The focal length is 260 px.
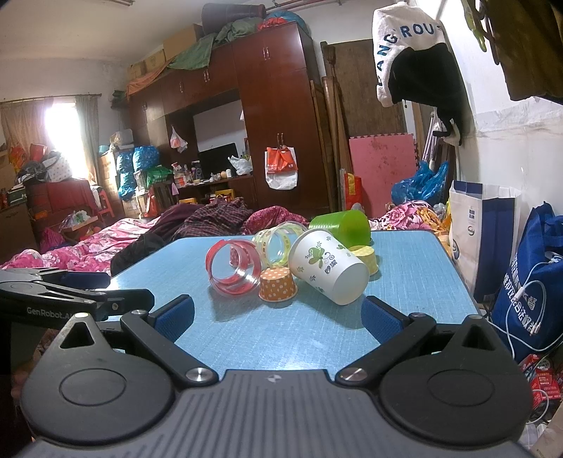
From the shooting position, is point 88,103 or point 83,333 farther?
point 88,103

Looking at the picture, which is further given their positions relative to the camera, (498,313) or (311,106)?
(311,106)

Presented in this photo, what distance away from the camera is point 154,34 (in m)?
2.577

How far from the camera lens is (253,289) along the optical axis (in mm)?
321

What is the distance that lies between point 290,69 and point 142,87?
2.271 m

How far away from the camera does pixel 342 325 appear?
234 millimetres

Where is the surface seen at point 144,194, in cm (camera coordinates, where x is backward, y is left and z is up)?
(-281.7, 162.2, 53.9)

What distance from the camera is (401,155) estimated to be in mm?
2384

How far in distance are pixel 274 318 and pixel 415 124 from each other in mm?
2788

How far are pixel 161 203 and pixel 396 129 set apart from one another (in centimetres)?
279.7

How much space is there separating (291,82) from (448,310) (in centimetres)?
248.7

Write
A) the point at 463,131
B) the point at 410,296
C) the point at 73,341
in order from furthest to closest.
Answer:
the point at 463,131 → the point at 410,296 → the point at 73,341

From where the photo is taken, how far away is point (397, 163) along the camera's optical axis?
242.2 centimetres

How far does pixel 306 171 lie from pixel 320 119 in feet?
1.750

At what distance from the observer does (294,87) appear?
217.0cm

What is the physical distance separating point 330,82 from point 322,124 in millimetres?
574

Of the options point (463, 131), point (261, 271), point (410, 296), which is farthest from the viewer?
point (463, 131)

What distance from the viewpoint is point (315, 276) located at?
0.880 ft

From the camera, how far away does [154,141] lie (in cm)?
312.9

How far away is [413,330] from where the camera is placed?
0.253ft

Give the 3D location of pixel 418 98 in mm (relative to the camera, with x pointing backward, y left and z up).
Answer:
(-979, -654, 665)

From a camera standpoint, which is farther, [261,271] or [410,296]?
[261,271]

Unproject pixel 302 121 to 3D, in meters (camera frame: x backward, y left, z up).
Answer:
(-2.265, -0.207, 1.093)
